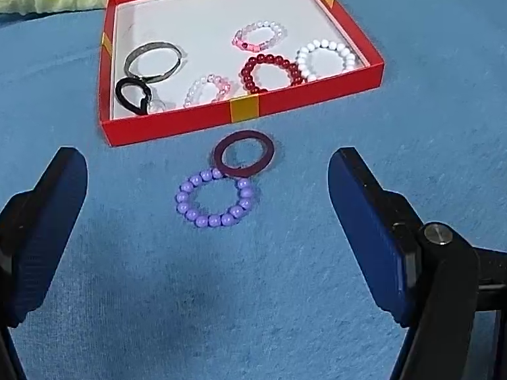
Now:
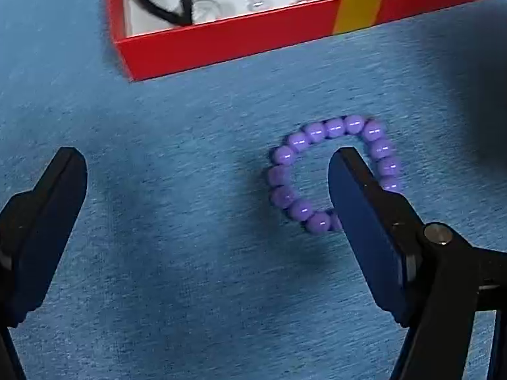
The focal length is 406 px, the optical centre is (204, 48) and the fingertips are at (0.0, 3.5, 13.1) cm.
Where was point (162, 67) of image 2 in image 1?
[127, 139]
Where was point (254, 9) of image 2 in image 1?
[186, 106]
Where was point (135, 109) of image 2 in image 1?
[109, 164]
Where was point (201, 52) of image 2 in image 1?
[151, 131]
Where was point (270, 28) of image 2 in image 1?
[193, 117]
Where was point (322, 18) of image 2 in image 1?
[225, 111]
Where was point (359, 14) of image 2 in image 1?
[249, 109]
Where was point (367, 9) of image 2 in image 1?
[251, 107]
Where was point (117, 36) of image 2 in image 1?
[102, 119]
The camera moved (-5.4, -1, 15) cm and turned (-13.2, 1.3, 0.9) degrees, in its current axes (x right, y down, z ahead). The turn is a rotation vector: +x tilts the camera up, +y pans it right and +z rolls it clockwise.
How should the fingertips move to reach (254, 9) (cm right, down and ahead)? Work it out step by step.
In image 1: (186, 106)
Lens distortion: small
With the camera's turn undone = (186, 106) rotated by (13.2, -1.3, -0.9) degrees = (177, 12)
Shift in x = 177 - 254 = -77 px
Pixels from centre = 177 - 204 = -27 px
Depth = (focal length * move right - pixels from centre * move ahead) / shift = (406 * (-5.4) - (-27) * 15) / (-77) = (-2192.4 - (-405)) / (-77) = -1787.4 / (-77) = 23.2 cm
Right of the camera = (x - centre x) * depth / focal length = (254 - 204) * 23.2 / 406 = 2.9 cm
Down from the camera = (y - centre y) * depth / focal length = (9 - 48) * 23.2 / 406 = -2.2 cm
Offset = (right, down, depth) - fingertips = (2.9, -2.2, 23.2) - (0.0, 3.5, 13.1) = (2.9, -5.7, 10.1) cm
Would closing now pinch that exact spot? no
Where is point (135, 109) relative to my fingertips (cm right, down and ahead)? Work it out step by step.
In image 1: (109, 164)
Lens distortion: too large to triangulate
Depth by eye: about 20.3 cm
Right of the camera = (x - centre x) * depth / focal length = (135 - 204) * 20.3 / 406 = -3.5 cm
Down from the camera = (y - centre y) * depth / focal length = (109 - 48) * 20.3 / 406 = 3.0 cm
Offset = (right, down, depth) - fingertips = (-3.5, 3.0, 20.3) - (0.0, 3.5, 13.1) = (-3.5, -0.5, 7.2) cm
Would closing now pinch that exact spot? no
